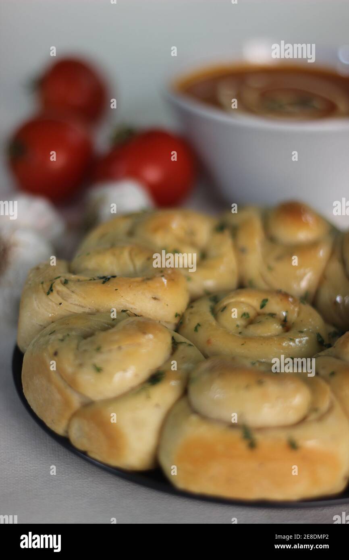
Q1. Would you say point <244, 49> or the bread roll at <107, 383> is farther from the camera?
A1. point <244, 49>

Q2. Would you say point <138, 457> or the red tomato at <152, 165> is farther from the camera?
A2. the red tomato at <152, 165>

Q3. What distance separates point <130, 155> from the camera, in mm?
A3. 590 millimeters

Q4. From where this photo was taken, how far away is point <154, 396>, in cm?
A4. 38.1 centimeters

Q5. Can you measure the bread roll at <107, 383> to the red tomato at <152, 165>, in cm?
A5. 23.6 centimeters

